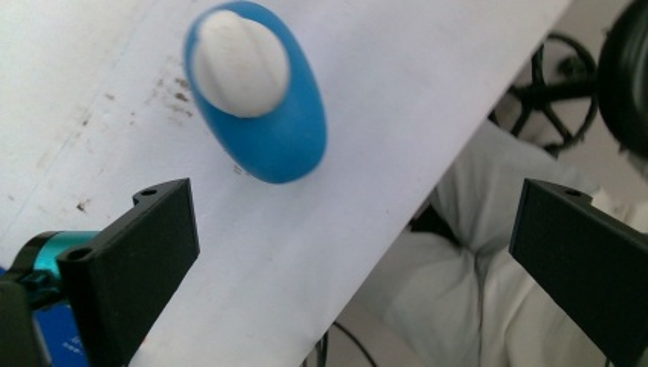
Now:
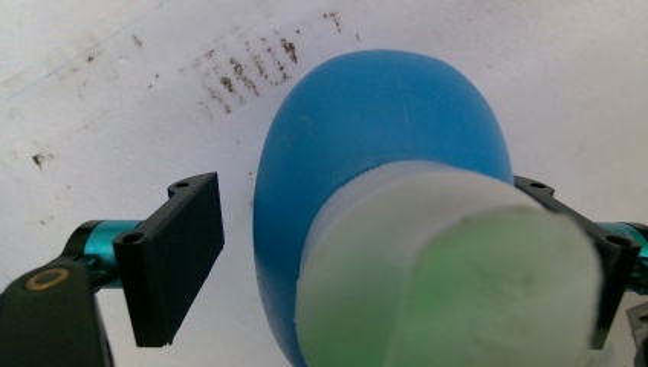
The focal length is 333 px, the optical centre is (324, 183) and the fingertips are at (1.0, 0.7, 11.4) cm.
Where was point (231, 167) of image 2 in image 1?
[210, 152]
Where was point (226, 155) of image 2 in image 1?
[203, 145]
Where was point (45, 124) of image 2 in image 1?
[75, 181]
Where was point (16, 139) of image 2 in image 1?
[61, 200]
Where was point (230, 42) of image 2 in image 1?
[169, 68]
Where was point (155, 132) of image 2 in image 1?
[148, 151]
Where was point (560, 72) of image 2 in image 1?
out of view
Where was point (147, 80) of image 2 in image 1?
[127, 119]
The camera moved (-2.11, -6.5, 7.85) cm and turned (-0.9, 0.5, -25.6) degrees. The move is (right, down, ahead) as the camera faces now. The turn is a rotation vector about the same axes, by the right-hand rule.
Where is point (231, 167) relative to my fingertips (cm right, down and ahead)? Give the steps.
Same point in image 1: (210, 152)
Lens distortion: small
Without the rotation = (210, 152) rotated by (0.9, -0.5, 25.6) degrees = (232, 100)
Shift in y = 100 - 167 = -67 px
Pixels from centre = 100 - 183 = -83 px
Depth = (focal length × move down - pixels from centre × move ahead) / shift = (333 × (-6.5) - (-83) × 7.85) / (-67) = (-2164.5 - (-651.55)) / (-67) = -1512.95 / (-67) = 22.6 cm
Right of the camera = (x - centre x) × depth / focal length = (231 - 324) × 22.6 / 333 = -6.3 cm
Down from the camera = (y - centre y) × depth / focal length = (167 - 183) × 22.6 / 333 = -1.1 cm
Offset = (right, down, depth) - fingertips = (-6.3, -1.1, 22.6) - (1.0, 0.7, 11.4) = (-7.3, -1.8, 11.2) cm
Is that point where the fingertips would close? no
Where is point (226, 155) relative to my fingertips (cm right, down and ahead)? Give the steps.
Same point in image 1: (203, 145)
Lens distortion: small
Without the rotation = (203, 145) rotated by (0.9, -0.5, 25.6) degrees = (229, 90)
Shift in y = 90 - 155 = -65 px
Pixels from centre = 90 - 183 = -93 px
Depth = (focal length × move down - pixels from centre × move ahead) / shift = (333 × (-6.5) - (-93) × 7.85) / (-65) = (-2164.5 - (-730.05)) / (-65) = -1434.45 / (-65) = 22.1 cm
Right of the camera = (x - centre x) × depth / focal length = (226 - 324) × 22.1 / 333 = -6.5 cm
Down from the camera = (y - centre y) × depth / focal length = (155 - 183) × 22.1 / 333 = -1.9 cm
Offset = (right, down, depth) - fingertips = (-6.5, -1.9, 22.1) - (1.0, 0.7, 11.4) = (-7.5, -2.6, 10.7) cm
Is that point where the fingertips would close? no
